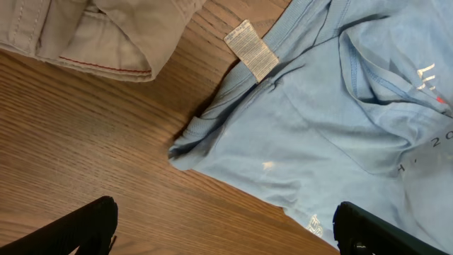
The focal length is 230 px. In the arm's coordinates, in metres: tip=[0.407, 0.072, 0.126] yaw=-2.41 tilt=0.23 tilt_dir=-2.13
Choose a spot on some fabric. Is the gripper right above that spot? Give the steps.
Fabric: at (316, 138)
Spot straight below the gripper: (196, 110)
Offset right in the image ≈ 0.128 m
Offset up in the image ≈ -0.037 m
Image right, in the arm's axes = (cos(yaw), sin(yaw)) = (cos(-2.41), sin(-2.41)) = (-0.744, -0.668)
Image up, in the arm's axes = (-sin(yaw), cos(yaw)) = (0.668, -0.744)
Move = offset right × image right + offset up × image up = 0.128 × (-0.744, -0.668) + (-0.037) × (0.668, -0.744) = (-0.120, -0.058) m
Goal = tip + move = (0.407, 0.072) + (-0.120, -0.058) = (0.287, 0.014) m
Distance to move = √((-0.120)² + (-0.058)²) = 0.133 m
Lined up (within 0.02 m)? 0.133 ≥ 0.02, so no
